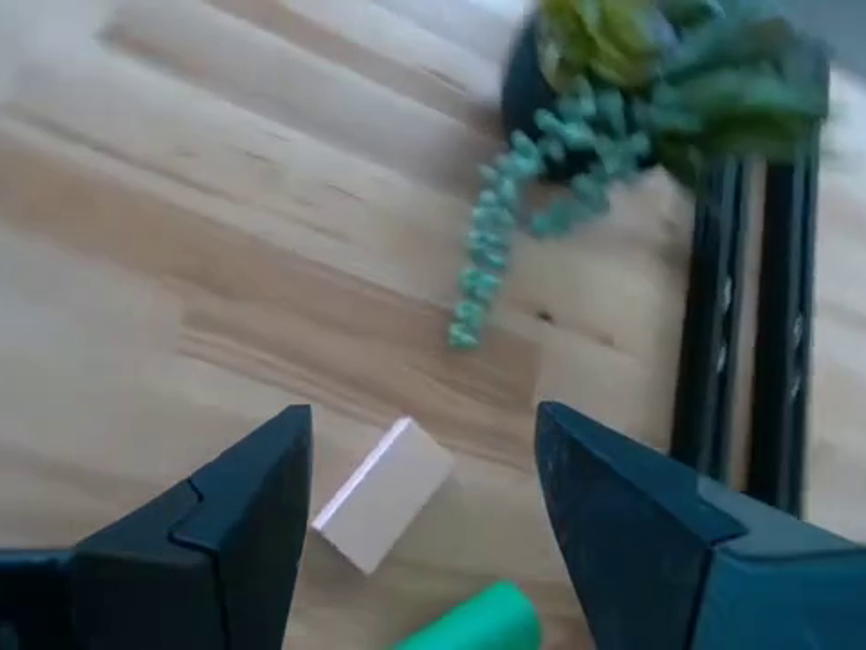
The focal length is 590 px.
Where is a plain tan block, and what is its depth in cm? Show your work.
Position in the image: (374, 506)
Opposite edges: (340, 549), (432, 439)
Size in the image = sqrt((432 - 340)**2 + (549 - 439)**2) = 143 px
Real size ~ 6.2 cm
Distance = focal length * real size / size in the image = 590 * 6.2 / 143 = 25.6 cm
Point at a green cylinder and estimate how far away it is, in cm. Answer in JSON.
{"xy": [495, 623], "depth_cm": 24.0}
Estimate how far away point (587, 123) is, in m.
0.26
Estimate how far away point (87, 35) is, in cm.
25.7
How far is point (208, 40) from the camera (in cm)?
27.5
